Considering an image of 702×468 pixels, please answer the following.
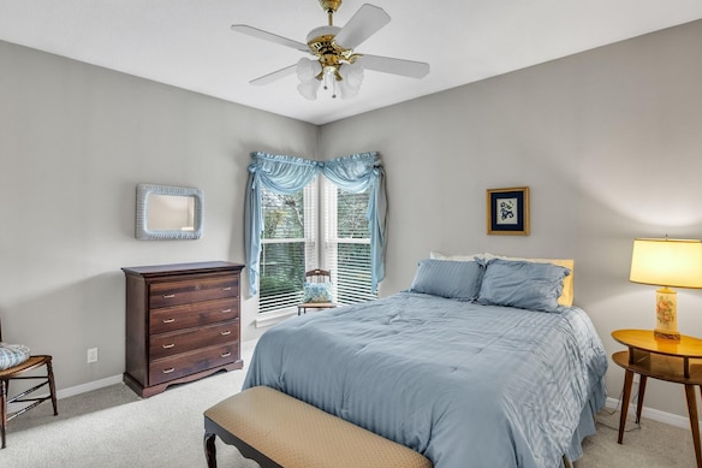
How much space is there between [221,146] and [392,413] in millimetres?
3378

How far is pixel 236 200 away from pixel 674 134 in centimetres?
389

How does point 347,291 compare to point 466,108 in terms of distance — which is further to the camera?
point 347,291

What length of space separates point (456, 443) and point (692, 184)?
250 cm

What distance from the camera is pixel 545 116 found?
10.5 feet

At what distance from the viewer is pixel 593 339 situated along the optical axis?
8.77ft

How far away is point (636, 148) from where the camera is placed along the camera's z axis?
2.77 metres

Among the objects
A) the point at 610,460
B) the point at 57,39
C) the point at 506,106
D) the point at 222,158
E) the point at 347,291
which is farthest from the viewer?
the point at 347,291

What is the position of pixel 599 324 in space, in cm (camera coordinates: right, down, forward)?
(193, 70, 292)

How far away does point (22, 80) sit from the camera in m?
2.89

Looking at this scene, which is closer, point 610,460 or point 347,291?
point 610,460

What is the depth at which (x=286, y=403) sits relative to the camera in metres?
1.92

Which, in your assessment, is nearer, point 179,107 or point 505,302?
point 505,302

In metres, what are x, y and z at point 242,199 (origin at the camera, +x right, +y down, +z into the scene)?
(-1.23, -0.39, 4.27)

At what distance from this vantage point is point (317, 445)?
1549 mm

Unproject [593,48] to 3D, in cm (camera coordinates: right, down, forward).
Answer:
(189, -144, 294)

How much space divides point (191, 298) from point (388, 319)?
6.04 ft

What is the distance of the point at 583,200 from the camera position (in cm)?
300

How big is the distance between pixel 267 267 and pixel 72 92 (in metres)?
2.51

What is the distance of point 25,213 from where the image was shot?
2908 mm

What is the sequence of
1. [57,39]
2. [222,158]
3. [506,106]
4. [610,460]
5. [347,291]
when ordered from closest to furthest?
[610,460]
[57,39]
[506,106]
[222,158]
[347,291]

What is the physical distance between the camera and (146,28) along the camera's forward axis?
2627 millimetres

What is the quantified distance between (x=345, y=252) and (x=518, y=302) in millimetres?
2473
